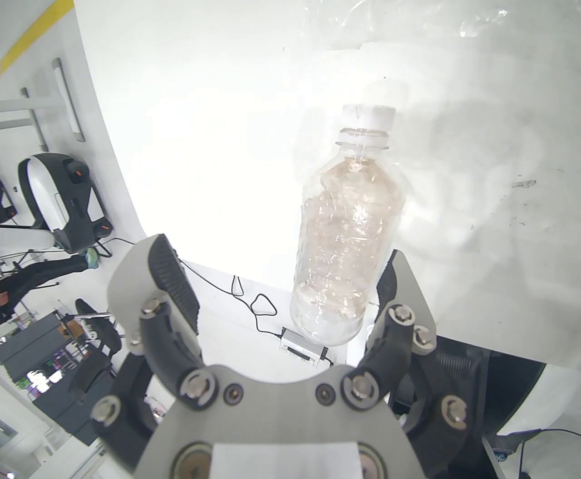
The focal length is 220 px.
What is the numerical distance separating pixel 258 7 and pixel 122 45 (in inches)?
6.53

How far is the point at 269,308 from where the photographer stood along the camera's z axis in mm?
1242

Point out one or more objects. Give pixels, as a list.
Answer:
- clear plastic bottle [349, 236]

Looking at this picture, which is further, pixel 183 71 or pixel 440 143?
pixel 183 71

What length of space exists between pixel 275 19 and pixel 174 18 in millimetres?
100

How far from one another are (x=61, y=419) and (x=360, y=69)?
5.773 metres

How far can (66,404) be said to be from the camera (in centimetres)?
321.0

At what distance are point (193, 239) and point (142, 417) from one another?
0.257 meters

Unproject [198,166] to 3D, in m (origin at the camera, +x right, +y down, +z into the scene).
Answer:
(-0.093, -0.083, 0.237)

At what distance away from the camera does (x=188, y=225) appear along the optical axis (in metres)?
0.291

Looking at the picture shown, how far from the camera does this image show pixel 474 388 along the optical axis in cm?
53.2

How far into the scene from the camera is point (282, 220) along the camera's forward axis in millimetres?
222

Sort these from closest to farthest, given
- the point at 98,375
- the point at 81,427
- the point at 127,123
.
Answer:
the point at 127,123 → the point at 98,375 → the point at 81,427

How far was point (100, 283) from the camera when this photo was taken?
224.8 cm

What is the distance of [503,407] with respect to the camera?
518 mm

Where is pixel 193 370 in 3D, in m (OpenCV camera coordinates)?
(-0.027, 0.039, 0.064)

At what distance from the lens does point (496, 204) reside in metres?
0.140

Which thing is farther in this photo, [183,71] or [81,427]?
[81,427]
